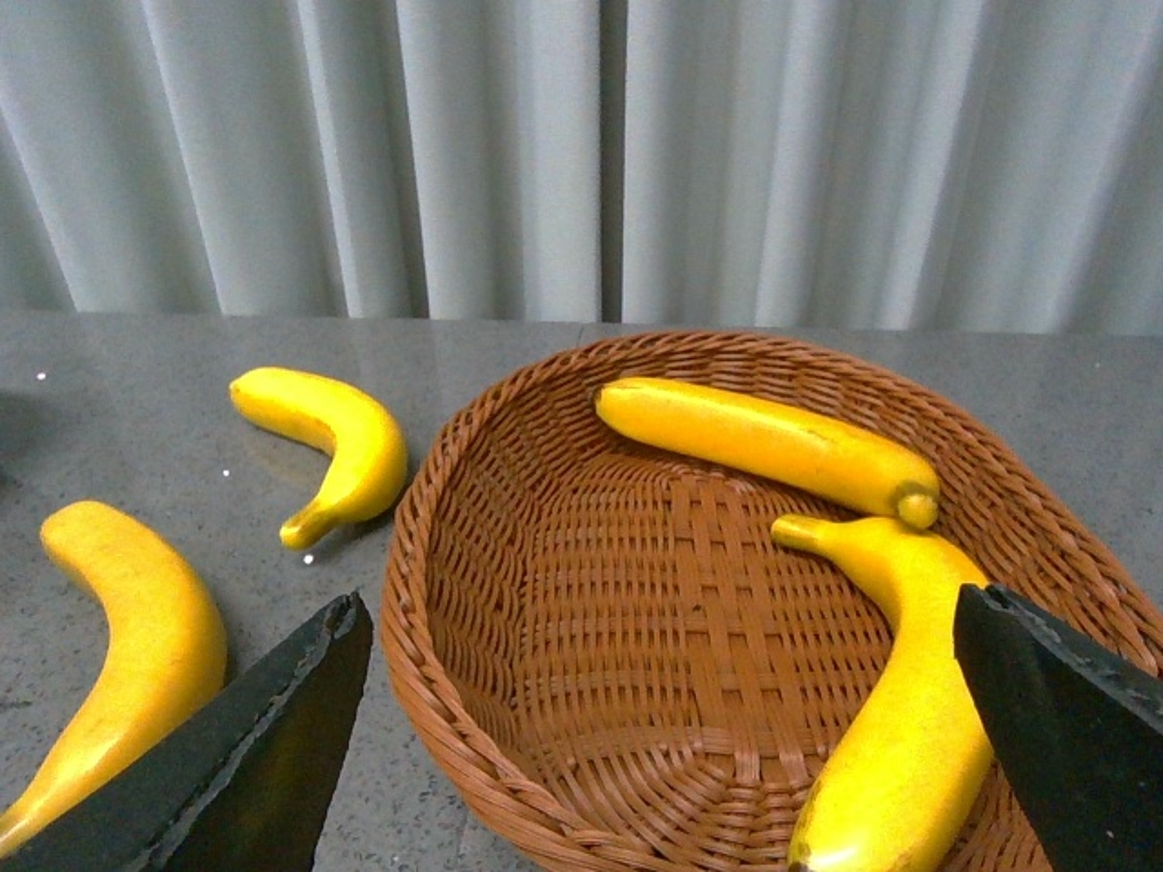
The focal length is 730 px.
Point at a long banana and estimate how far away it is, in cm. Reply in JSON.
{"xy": [805, 449], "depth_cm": 35.1}
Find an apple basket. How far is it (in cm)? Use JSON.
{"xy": [631, 680], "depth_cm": 27.4}
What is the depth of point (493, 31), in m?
0.550
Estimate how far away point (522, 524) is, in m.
0.345
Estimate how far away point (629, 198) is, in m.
0.584
